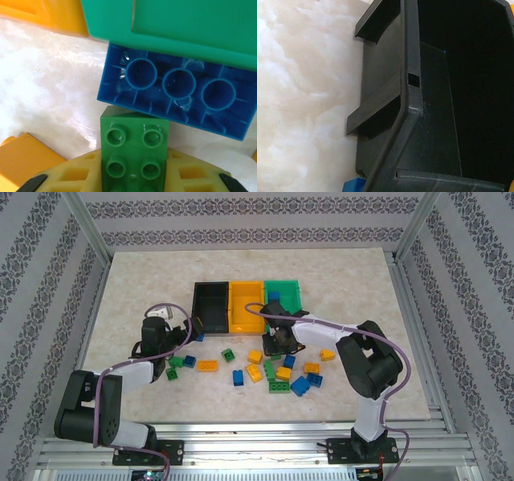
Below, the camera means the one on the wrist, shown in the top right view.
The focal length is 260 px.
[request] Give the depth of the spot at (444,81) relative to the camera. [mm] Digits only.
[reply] 266
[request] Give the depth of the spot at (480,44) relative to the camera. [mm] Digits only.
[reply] 247
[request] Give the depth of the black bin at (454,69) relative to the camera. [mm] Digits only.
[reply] 270
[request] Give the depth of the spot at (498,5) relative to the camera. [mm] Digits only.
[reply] 229
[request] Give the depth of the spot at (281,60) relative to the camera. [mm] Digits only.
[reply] 182
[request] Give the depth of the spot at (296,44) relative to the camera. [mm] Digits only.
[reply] 194
